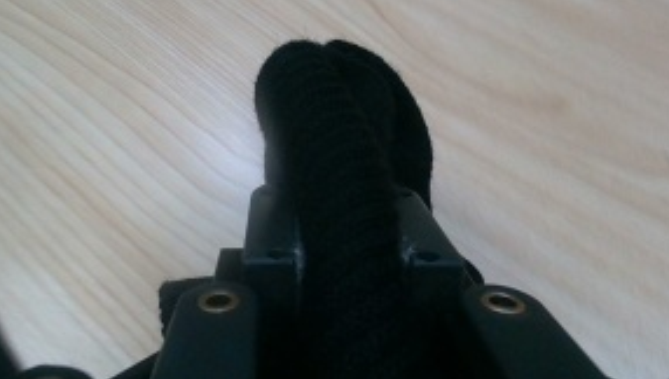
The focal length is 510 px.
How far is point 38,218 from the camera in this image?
0.544ft

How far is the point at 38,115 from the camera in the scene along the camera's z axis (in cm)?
18.8

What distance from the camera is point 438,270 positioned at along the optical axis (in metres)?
0.076

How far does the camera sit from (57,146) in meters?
0.182

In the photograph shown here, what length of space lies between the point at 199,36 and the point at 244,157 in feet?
0.219

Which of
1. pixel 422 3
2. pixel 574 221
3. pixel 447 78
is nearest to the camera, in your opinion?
pixel 574 221

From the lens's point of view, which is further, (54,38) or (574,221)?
(54,38)

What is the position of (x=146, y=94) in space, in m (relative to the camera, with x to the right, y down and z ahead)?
(-0.075, -0.038, 0.196)

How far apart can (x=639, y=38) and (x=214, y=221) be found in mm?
188

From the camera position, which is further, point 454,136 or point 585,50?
point 585,50

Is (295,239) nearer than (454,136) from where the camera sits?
Yes

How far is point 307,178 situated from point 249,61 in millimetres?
132

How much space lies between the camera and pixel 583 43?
0.220 meters

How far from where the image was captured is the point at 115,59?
20.5 centimetres

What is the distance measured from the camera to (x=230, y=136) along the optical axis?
0.615ft

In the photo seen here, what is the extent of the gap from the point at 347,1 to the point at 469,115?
3.05 inches

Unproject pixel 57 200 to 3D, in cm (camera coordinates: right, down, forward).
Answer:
(-9.8, 0.4, 17.0)

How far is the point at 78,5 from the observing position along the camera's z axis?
22.0 cm

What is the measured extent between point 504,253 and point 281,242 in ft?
0.360

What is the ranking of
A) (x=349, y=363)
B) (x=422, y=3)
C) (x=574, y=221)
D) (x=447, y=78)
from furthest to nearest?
(x=422, y=3), (x=447, y=78), (x=574, y=221), (x=349, y=363)

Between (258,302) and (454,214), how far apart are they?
115mm

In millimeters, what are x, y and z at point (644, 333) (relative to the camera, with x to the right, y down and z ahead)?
(91, 43, 159)

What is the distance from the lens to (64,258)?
0.159 meters
